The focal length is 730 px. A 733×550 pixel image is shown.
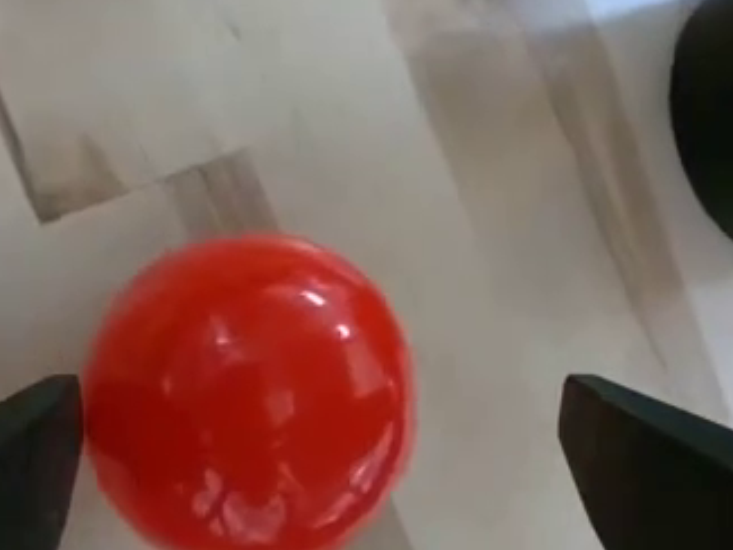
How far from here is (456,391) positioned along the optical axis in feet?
0.56

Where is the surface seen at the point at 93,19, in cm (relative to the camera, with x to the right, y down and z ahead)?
(-5.4, -5.0, 13.9)

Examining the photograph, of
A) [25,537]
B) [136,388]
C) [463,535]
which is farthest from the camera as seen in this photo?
[463,535]

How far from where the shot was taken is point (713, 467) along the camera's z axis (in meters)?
0.08

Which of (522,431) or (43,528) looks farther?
(522,431)

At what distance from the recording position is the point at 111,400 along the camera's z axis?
0.363 ft

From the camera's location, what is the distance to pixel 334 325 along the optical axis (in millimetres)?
115

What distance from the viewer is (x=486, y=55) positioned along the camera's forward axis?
0.597 ft

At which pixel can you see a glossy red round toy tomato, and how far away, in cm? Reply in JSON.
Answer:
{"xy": [249, 402], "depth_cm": 10.8}

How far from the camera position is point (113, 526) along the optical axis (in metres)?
0.14

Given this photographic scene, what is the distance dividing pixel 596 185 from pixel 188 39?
4.26 inches

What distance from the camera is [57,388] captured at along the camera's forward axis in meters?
0.10

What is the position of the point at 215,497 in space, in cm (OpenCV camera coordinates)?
(-2.3, 3.3, 10.8)

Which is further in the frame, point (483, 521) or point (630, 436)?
point (483, 521)

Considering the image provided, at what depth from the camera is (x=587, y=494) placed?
10.7cm

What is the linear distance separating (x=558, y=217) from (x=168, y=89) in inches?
3.93

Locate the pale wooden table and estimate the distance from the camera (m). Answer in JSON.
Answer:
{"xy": [235, 84], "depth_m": 0.153}

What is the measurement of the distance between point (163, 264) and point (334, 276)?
2.8cm
